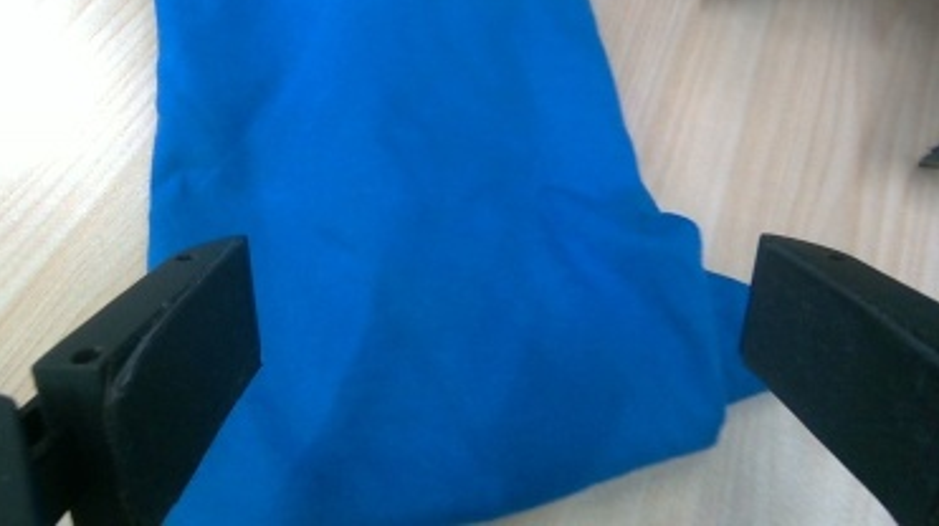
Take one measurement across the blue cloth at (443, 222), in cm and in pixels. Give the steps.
True size ≈ 15.0 cm
Edge pixels: (153, 222), (687, 222)
Apparent size = 687 − 153 = 534 px
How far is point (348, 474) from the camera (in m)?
0.121
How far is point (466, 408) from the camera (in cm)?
12.6
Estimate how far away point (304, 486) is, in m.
0.120
